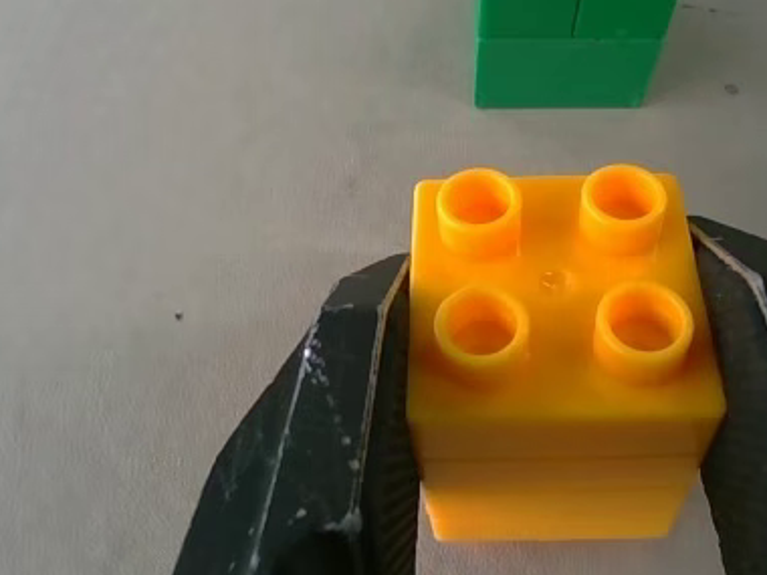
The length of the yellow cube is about 4.3 cm.
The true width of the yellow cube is 3.1 cm.
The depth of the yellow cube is 8.0 cm.
